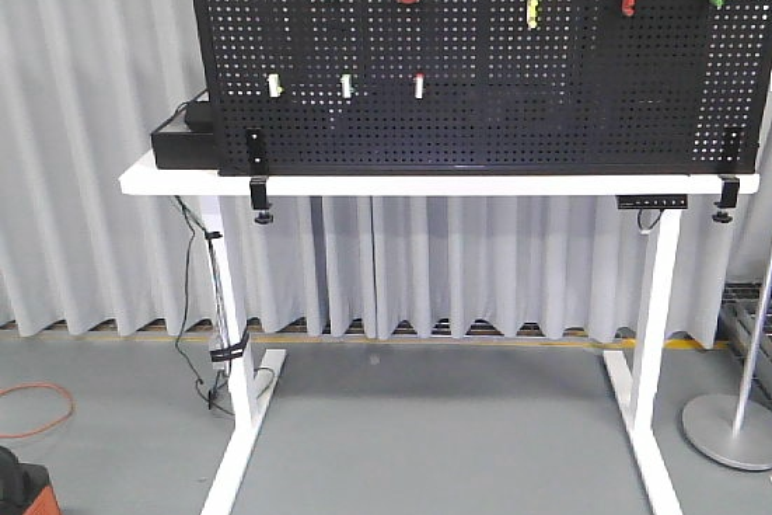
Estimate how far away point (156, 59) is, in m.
1.968
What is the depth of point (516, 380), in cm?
208.9
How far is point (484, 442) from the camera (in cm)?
184.5
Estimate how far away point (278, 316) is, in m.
2.200
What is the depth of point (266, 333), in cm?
228.6
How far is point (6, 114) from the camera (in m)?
2.006
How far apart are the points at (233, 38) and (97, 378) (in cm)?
143.0
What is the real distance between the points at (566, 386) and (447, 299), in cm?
46.0
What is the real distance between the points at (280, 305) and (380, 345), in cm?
34.6
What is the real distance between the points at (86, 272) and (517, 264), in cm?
138.8
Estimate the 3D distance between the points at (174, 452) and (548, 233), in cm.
121.1
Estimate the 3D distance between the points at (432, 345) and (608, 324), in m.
0.571
